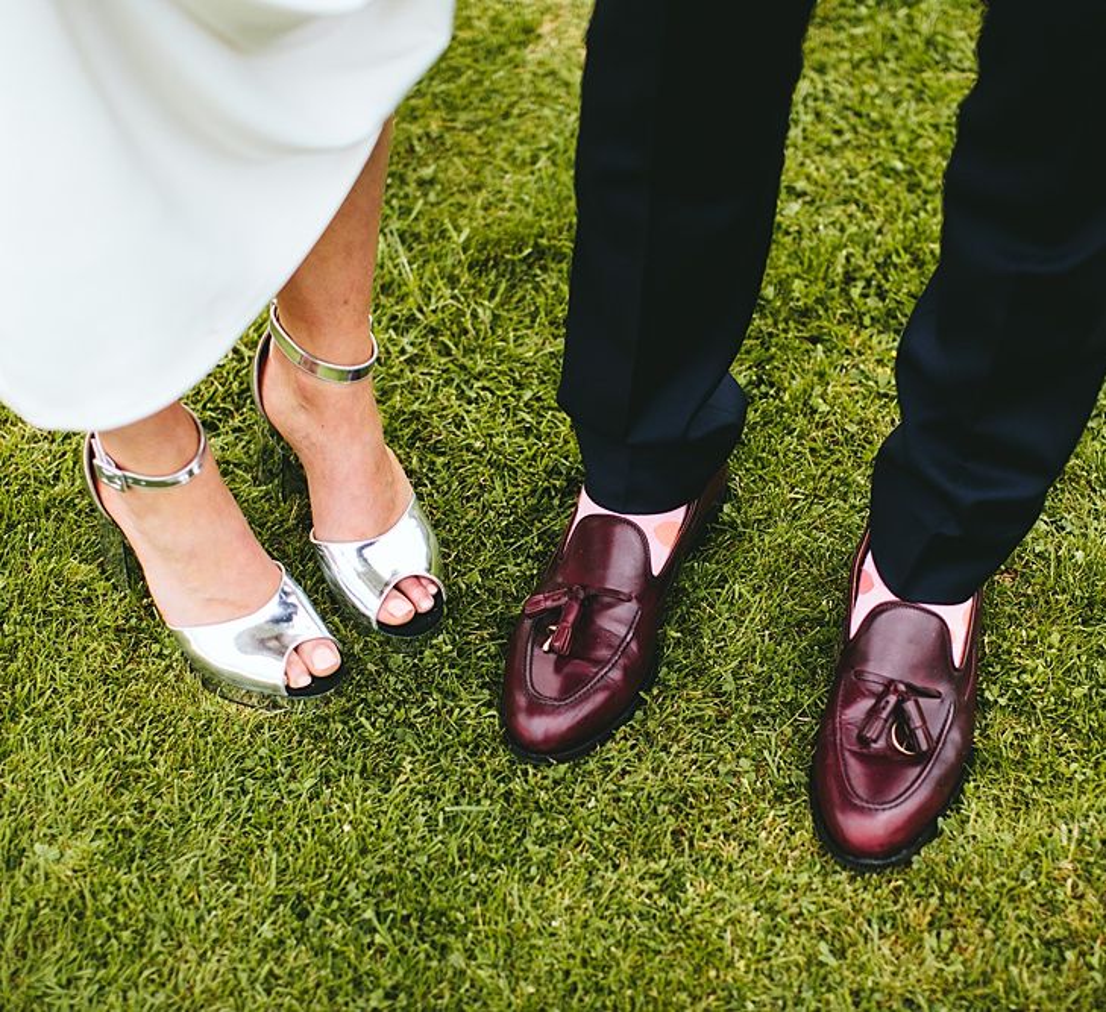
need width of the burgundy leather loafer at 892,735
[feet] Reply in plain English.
Roughly 0.3 ft.
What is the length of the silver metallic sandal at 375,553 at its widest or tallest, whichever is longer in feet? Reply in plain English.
0.8 ft end to end.
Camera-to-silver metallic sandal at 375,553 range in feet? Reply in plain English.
I'd say 4.4 ft.
